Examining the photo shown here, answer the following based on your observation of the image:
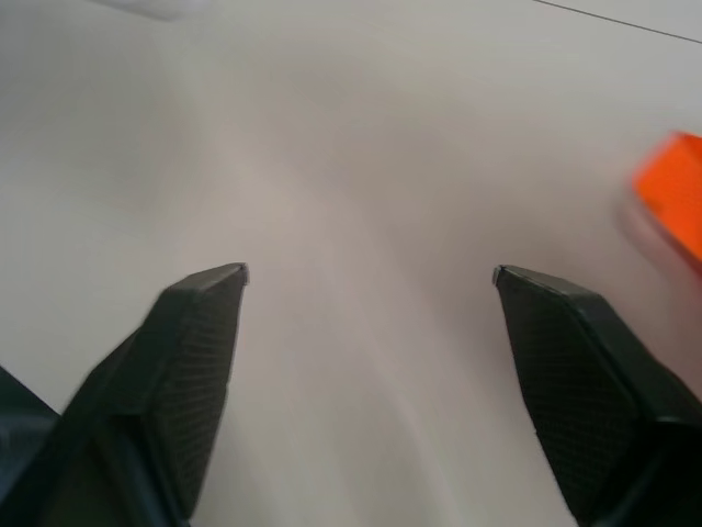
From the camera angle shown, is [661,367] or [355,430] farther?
[355,430]

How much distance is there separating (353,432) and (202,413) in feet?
0.279

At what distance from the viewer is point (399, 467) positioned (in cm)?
13.8

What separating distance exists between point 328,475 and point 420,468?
0.097 ft

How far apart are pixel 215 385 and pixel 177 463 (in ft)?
0.057

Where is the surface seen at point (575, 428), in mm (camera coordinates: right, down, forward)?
(36, 26, 67)

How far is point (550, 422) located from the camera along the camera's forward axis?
75 millimetres

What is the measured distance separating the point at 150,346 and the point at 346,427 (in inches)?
3.89

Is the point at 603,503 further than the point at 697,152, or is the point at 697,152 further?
the point at 697,152

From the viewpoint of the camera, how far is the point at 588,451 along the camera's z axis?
0.064 m

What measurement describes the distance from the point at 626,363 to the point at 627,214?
0.172 meters

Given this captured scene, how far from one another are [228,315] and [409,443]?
84 millimetres

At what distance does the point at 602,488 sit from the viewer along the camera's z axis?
6.2 centimetres

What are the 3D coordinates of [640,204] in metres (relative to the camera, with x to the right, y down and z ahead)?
(0.139, -0.028, 0.203)

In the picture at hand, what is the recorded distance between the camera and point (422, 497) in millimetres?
131

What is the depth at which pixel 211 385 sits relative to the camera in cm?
7.5

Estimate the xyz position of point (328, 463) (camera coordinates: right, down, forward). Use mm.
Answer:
(-5, 65, 140)

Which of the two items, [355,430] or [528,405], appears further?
[355,430]

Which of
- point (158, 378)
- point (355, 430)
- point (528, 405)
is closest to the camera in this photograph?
point (158, 378)

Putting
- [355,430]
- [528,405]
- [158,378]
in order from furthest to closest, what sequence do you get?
[355,430], [528,405], [158,378]

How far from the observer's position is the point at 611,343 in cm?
6.2

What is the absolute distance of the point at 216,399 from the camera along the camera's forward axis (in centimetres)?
7.8

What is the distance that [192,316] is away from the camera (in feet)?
0.220
